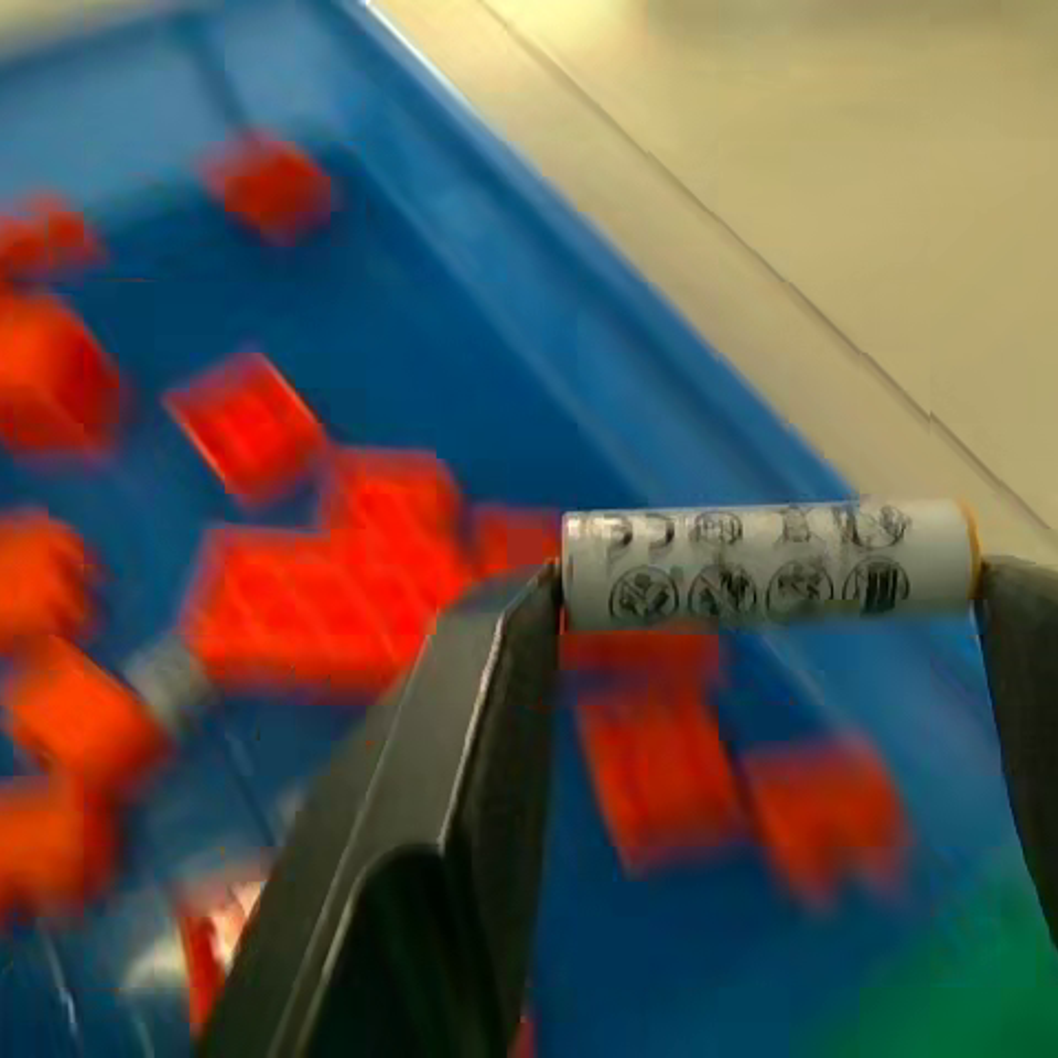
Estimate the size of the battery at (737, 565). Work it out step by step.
True span ≈ 4.7 cm
Edges: (560, 573), (976, 555)
Span in pixels = sqrt((976 - 560)^2 + (573 - 555)^2) = 416 px
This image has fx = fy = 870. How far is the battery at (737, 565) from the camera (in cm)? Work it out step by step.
Depth = focal length * true span / span in pixels = 870 * 4.7 / 416 = 9.8 cm
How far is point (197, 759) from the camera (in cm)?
18.9
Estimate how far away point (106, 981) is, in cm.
16.7
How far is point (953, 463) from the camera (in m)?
0.25
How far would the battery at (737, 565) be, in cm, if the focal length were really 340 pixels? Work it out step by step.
Depth = focal length * true span / span in pixels = 340 * 4.7 / 416 = 3.8 cm
